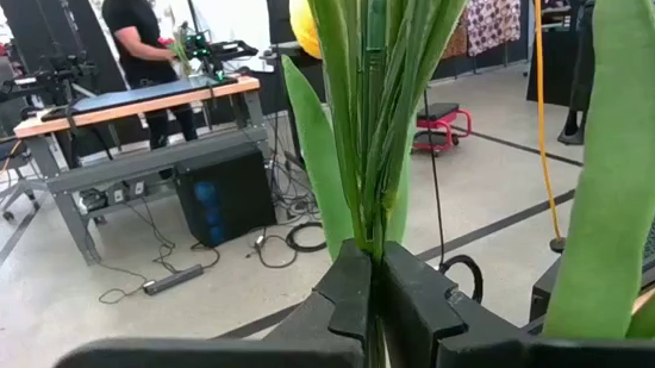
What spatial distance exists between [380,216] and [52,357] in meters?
2.16

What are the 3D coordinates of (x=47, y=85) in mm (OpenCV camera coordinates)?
(-1645, -578, 2322)

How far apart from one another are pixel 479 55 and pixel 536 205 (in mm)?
3849

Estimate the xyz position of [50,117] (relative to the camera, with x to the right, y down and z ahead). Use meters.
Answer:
(-1.477, -0.354, 2.105)

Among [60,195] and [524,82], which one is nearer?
[60,195]

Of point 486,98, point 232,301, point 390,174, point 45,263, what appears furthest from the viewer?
point 486,98

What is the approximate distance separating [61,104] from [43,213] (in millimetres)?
1400

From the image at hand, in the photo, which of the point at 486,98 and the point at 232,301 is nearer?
the point at 232,301

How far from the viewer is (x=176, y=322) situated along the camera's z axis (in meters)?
1.80

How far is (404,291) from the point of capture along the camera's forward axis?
0.249 feet

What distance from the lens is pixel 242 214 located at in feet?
7.74

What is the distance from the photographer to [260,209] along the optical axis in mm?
2399

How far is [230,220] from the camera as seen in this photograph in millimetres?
2334

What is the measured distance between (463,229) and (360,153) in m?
2.15

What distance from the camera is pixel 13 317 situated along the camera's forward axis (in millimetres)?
2030

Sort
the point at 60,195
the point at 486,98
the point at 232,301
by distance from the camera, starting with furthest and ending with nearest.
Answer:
the point at 486,98 > the point at 60,195 > the point at 232,301

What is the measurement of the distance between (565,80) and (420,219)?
2.31m

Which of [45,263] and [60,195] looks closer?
[60,195]

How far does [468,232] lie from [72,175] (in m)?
2.19

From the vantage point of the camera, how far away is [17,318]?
6.609ft

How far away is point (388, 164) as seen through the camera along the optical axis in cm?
9.6

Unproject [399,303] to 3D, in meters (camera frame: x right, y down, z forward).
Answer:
(0.015, 0.026, 0.081)

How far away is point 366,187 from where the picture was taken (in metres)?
0.10
